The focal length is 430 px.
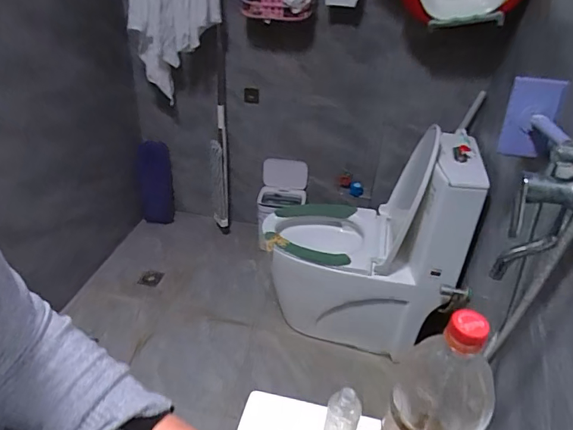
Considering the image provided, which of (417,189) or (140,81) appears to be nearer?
(417,189)

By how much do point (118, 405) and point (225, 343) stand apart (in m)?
1.339

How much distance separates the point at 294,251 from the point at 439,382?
113.1cm

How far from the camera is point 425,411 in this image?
0.388 metres

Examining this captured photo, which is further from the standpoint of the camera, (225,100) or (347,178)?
(347,178)

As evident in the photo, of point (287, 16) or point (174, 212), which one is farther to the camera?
point (174, 212)

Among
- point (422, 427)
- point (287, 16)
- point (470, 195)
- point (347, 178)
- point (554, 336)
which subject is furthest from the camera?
point (347, 178)

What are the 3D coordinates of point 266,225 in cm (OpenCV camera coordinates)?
(-7.7, 4.1, 169.7)

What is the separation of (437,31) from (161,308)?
146.1cm

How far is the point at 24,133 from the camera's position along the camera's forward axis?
1417 mm

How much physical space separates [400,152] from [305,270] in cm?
56.8

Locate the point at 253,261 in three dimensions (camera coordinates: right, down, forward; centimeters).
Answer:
(-16.1, 22.5, 208.6)

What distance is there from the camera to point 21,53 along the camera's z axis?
4.231 ft

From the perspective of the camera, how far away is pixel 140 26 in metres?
1.534

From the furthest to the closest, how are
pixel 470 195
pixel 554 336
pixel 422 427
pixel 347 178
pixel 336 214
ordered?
pixel 347 178 > pixel 336 214 > pixel 470 195 > pixel 554 336 > pixel 422 427

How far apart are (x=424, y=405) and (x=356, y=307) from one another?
118.4cm

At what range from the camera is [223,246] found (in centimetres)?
214.5

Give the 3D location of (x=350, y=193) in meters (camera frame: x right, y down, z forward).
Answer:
(0.296, -0.098, 2.029)

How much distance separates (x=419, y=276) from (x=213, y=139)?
3.324 ft

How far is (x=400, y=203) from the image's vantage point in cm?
172.9

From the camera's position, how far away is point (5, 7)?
3.993 feet

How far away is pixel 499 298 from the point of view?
124.1 cm

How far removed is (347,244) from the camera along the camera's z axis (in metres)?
1.753
